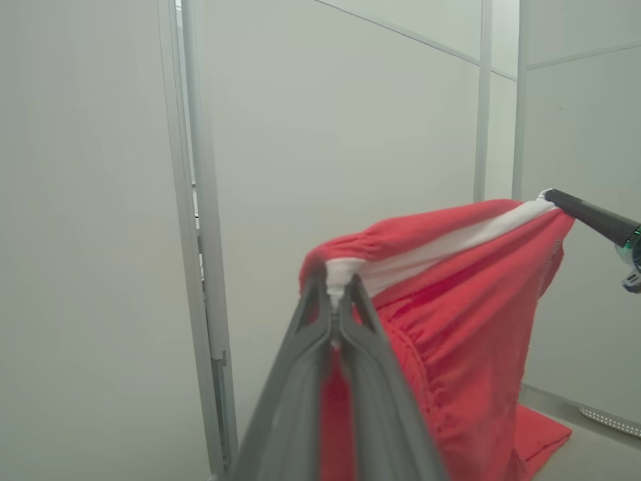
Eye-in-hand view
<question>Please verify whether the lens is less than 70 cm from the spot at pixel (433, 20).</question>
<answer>no</answer>
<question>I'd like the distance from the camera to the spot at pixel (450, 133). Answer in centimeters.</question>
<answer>about 118.2 cm</answer>
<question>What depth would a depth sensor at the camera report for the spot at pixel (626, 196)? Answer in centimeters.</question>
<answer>about 93.0 cm</answer>
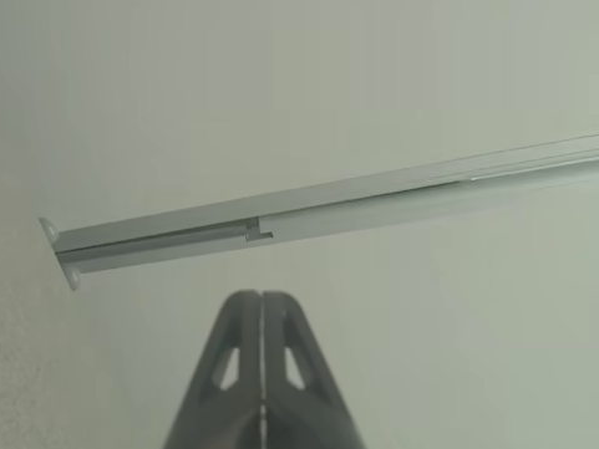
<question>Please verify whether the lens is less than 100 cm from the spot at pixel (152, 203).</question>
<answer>yes</answer>
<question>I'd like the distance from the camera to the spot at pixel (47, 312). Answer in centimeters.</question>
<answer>about 37.8 cm</answer>
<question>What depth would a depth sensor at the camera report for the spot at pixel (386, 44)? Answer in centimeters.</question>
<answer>about 68.5 cm</answer>
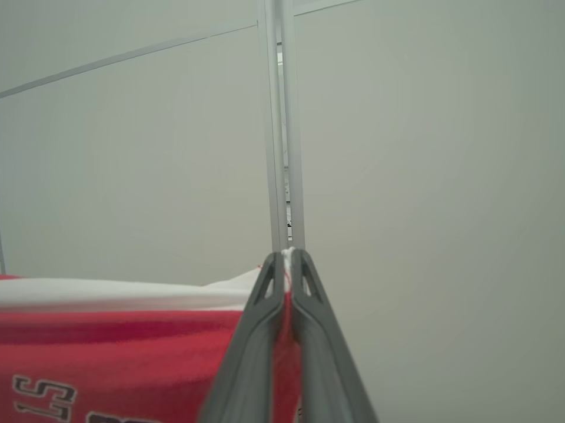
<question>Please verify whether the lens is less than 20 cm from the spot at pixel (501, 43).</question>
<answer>no</answer>
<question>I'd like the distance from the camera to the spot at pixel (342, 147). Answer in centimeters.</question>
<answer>about 64.3 cm</answer>
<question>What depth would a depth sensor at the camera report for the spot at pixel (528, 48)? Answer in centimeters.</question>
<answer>about 52.2 cm</answer>
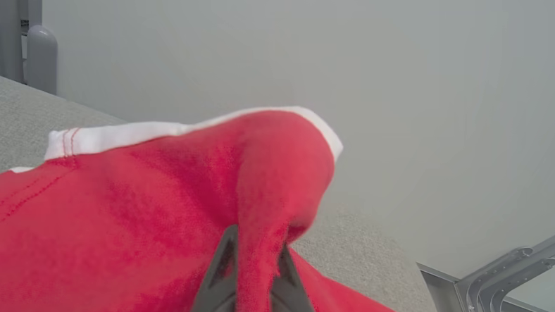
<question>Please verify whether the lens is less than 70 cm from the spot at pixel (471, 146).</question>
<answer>yes</answer>
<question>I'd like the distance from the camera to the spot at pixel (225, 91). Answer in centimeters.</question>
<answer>about 52.2 cm</answer>
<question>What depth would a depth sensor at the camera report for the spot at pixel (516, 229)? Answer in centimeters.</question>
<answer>about 64.3 cm</answer>
